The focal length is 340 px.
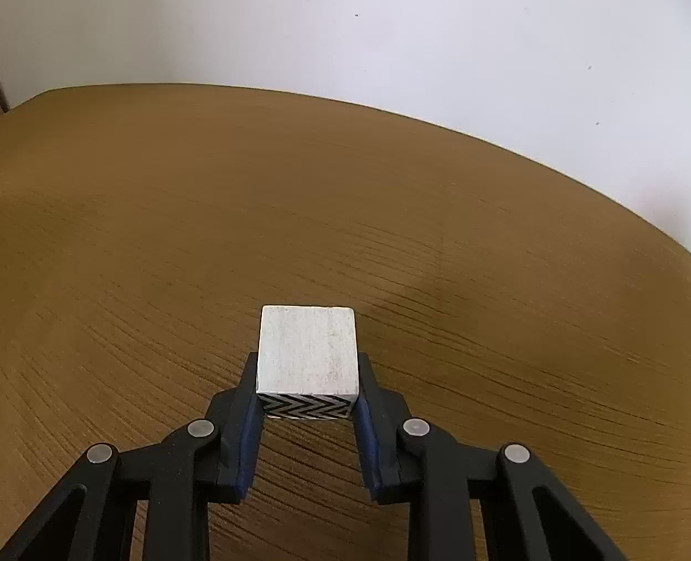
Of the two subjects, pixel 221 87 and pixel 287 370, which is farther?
pixel 221 87

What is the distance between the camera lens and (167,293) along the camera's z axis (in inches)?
6.02

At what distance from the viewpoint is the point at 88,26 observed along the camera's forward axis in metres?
0.29

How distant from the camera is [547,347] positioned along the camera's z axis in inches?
6.15

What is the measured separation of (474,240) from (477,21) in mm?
200

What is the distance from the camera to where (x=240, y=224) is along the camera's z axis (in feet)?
0.61

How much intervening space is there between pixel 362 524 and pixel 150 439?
8.9 cm

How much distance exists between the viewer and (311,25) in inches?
10.38

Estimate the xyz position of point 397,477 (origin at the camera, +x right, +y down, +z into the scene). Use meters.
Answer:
(0.013, 0.044, 0.067)

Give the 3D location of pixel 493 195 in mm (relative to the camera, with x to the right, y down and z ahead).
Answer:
(109, -62, 232)

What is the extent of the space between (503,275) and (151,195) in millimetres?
227

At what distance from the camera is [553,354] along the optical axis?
6.03 inches

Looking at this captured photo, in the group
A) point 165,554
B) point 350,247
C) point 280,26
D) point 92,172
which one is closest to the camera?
point 165,554

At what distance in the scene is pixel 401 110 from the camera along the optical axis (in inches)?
11.98

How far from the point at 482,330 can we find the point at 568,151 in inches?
9.31

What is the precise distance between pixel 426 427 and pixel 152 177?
0.23 m

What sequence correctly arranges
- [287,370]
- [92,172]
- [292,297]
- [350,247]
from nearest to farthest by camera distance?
[287,370], [292,297], [350,247], [92,172]

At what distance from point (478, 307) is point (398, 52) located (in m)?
0.24

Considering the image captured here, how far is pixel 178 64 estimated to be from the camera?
12.75 inches

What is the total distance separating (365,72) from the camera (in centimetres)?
28.6

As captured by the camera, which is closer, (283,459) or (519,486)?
(519,486)

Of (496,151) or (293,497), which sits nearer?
(293,497)

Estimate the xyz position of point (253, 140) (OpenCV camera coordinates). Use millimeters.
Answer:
(-70, -110, 247)
